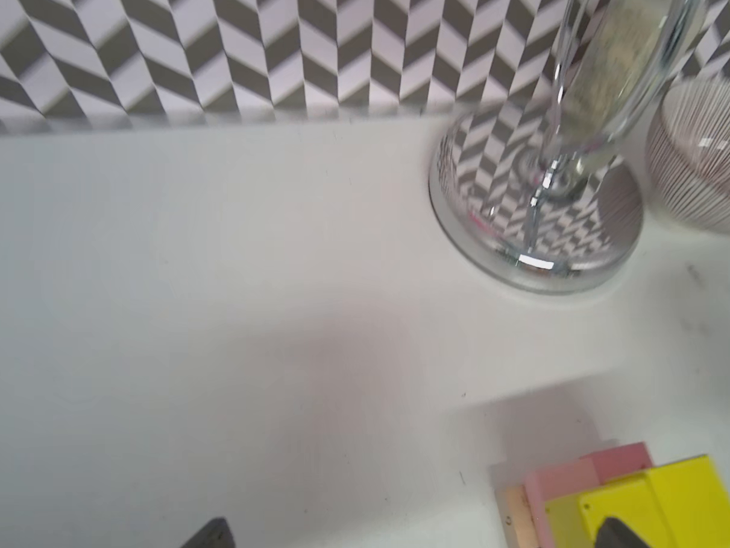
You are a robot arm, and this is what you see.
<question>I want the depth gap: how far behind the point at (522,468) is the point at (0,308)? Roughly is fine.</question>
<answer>35 millimeters.</answer>
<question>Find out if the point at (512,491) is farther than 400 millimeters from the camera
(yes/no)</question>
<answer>No.</answer>
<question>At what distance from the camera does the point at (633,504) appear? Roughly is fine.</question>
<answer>128 millimeters.</answer>
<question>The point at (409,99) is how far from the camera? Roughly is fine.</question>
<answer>351 millimeters.</answer>
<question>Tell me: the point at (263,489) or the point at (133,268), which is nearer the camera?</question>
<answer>The point at (263,489).</answer>
